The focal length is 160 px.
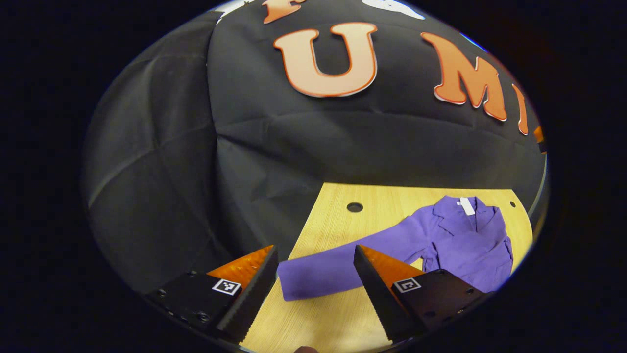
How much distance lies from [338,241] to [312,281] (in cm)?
15.5

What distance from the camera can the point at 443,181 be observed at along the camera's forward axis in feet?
1.640

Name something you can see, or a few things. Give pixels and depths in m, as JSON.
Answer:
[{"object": "table", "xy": [337, 215], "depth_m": 0.513}]

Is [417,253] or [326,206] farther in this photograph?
[326,206]

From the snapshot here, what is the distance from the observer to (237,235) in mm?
664

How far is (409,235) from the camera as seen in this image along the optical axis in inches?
14.85

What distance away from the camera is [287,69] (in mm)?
419

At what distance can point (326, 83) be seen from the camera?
419mm

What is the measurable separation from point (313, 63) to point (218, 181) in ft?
2.259

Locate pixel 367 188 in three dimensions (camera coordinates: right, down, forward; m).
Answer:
(0.228, 0.042, 0.639)

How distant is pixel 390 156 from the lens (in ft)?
1.735

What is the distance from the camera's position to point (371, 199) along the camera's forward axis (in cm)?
57.2

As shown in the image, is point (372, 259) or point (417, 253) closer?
point (372, 259)

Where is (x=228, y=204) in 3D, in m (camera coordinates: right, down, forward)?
(-0.426, 0.137, 0.690)

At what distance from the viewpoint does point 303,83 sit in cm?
44.2

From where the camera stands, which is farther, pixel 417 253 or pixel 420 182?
pixel 420 182

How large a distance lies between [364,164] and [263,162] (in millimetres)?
447

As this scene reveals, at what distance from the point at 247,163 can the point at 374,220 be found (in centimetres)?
60.8
